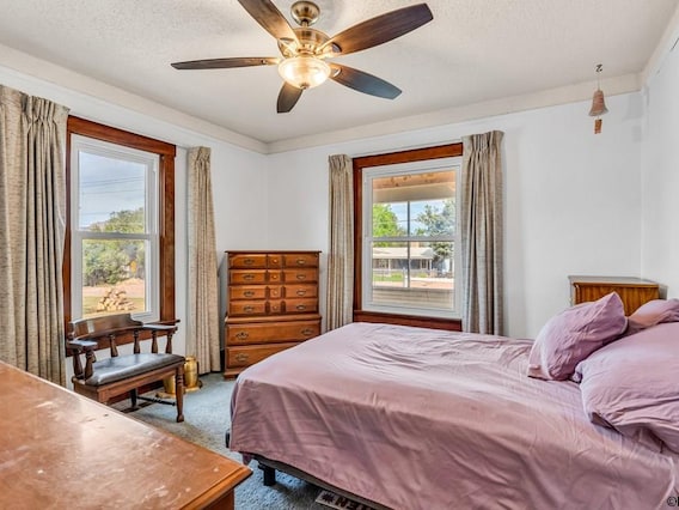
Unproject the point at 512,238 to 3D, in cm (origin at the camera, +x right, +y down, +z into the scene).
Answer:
(156, -15, 347)

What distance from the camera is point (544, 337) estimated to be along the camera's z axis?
1.96 metres

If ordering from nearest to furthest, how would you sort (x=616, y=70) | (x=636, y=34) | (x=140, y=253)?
(x=636, y=34)
(x=616, y=70)
(x=140, y=253)

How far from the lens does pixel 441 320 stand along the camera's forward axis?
378 centimetres

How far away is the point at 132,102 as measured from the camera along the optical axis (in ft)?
10.8

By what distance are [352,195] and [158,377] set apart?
2581 millimetres

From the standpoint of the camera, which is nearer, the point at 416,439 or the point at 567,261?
the point at 416,439

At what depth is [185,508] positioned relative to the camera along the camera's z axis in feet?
2.03

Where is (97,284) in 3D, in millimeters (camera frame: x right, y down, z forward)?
(-2055, 248, 3200)

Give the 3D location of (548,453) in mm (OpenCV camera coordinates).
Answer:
(706, 670, 1297)

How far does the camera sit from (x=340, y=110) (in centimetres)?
369

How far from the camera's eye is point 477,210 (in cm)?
349

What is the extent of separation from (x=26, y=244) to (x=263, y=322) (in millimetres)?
2015

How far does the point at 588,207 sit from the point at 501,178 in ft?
2.38

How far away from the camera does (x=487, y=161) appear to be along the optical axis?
3.47 metres

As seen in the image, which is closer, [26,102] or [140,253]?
[26,102]

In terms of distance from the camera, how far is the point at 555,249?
3.29 m

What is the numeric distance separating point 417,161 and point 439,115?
0.47 meters

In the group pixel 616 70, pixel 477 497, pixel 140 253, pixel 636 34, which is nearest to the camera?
pixel 477 497

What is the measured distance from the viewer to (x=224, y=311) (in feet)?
14.1

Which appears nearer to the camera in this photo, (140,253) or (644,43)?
(644,43)

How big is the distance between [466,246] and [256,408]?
245cm

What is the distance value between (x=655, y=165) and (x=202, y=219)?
382 cm
